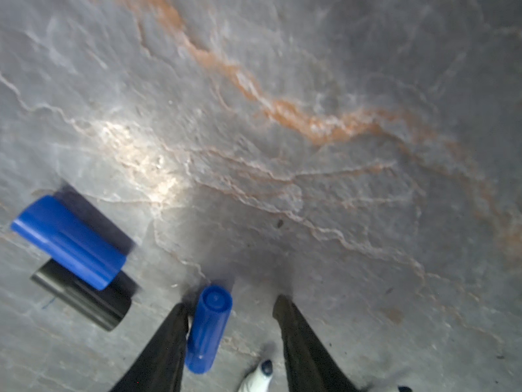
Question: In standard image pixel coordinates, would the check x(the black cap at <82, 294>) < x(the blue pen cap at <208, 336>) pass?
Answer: yes

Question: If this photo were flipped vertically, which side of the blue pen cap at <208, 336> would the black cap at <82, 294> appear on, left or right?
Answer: left

